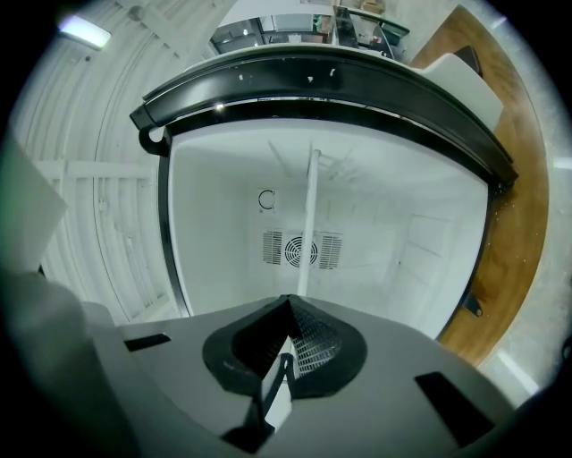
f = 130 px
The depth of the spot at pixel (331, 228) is 0.314 meters.
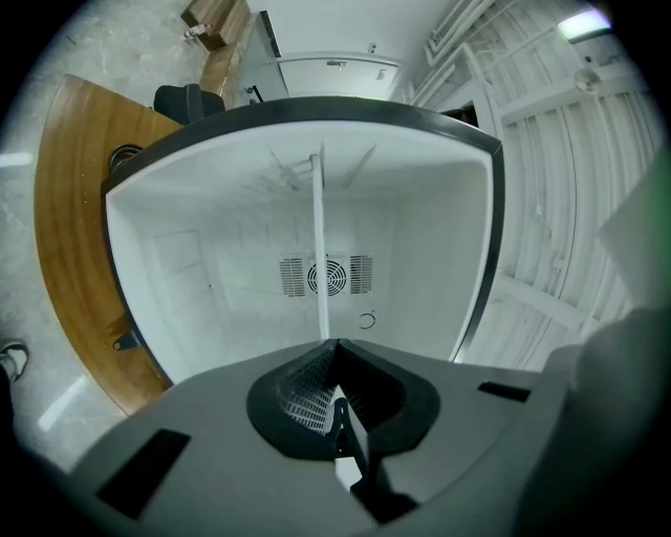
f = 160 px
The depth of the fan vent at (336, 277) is 0.331 meters.
